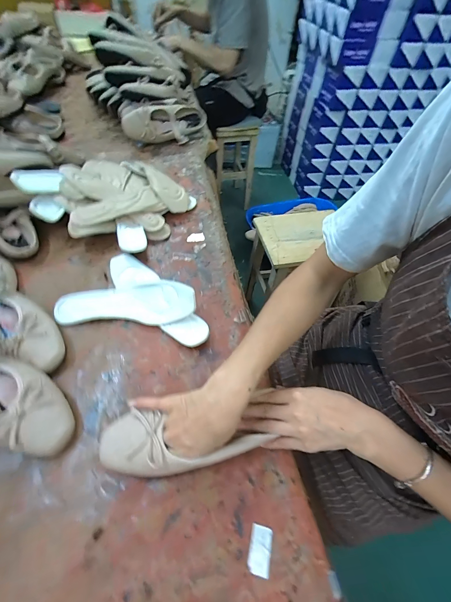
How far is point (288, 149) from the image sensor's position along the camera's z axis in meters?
1.95

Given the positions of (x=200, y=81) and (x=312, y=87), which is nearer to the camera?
(x=200, y=81)

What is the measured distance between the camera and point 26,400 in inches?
12.57

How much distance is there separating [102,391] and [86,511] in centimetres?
13.7

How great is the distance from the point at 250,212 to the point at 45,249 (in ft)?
3.86

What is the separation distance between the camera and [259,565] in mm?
279

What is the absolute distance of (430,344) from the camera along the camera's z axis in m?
0.19

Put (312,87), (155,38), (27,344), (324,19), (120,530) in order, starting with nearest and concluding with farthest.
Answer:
1. (120,530)
2. (27,344)
3. (155,38)
4. (324,19)
5. (312,87)

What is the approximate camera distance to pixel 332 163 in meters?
1.71

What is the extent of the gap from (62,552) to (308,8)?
2366 mm

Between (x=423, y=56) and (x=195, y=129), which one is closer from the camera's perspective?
(x=195, y=129)

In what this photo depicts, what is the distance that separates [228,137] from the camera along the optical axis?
4.540ft

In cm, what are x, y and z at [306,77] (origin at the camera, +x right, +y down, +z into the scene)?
(50.5, -140.0, 162.5)

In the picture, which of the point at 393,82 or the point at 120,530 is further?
the point at 393,82

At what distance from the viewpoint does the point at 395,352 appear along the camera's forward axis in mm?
240

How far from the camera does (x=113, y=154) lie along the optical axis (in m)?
0.74

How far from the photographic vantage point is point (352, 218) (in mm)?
278

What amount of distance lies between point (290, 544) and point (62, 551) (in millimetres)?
247

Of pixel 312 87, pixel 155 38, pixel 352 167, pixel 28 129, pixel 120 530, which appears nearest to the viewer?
pixel 120 530

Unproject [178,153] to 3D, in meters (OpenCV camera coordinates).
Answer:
(-0.138, -0.436, 0.764)

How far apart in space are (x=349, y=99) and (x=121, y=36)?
1.23 metres

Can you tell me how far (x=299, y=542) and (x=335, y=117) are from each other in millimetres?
1905

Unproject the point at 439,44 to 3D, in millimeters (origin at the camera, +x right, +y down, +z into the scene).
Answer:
(1051, -1259, 1274)
